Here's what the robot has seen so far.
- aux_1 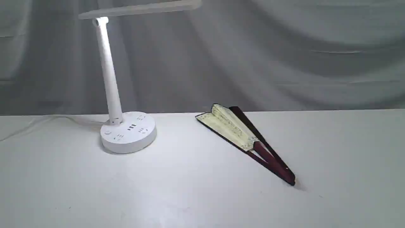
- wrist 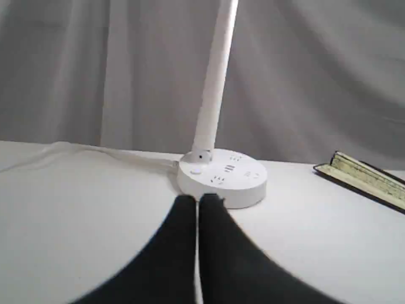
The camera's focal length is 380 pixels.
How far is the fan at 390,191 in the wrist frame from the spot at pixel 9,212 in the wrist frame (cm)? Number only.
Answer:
58.9
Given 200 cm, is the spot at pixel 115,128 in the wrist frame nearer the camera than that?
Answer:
Yes.
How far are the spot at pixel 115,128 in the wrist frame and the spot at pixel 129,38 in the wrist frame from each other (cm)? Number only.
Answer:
33.8
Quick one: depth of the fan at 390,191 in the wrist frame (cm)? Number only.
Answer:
65.7
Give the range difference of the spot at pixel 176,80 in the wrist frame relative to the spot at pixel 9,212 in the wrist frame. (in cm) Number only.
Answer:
88.6
